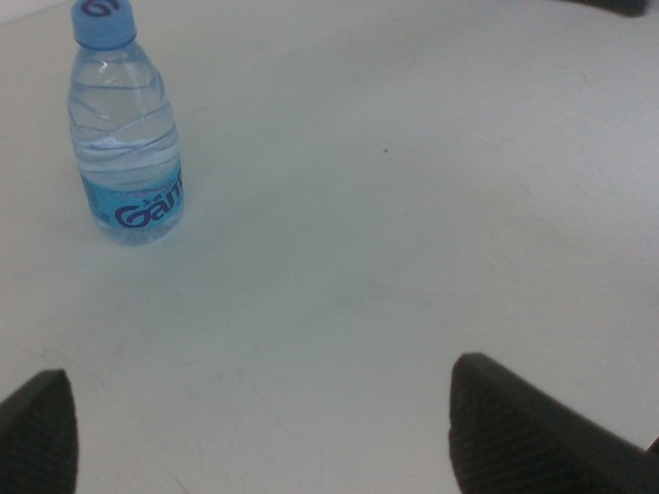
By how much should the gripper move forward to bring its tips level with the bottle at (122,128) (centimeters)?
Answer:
24.3 cm
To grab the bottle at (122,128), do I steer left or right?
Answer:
Left
